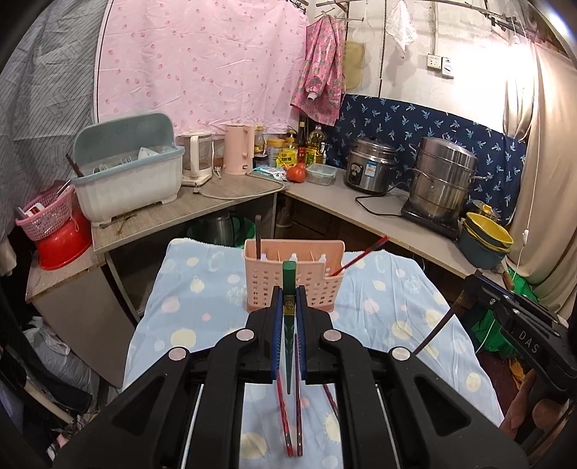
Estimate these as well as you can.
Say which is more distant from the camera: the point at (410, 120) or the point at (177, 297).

Farther: the point at (410, 120)

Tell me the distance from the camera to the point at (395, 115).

I'd say 40.5 inches.

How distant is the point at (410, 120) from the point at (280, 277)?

They're about 45.4 inches apart.

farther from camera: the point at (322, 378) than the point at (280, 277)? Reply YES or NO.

NO.

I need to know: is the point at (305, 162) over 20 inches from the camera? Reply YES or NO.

YES.

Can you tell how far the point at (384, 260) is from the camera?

Looks like 24.0 inches.

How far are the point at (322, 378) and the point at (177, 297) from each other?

18.3 inches or so.

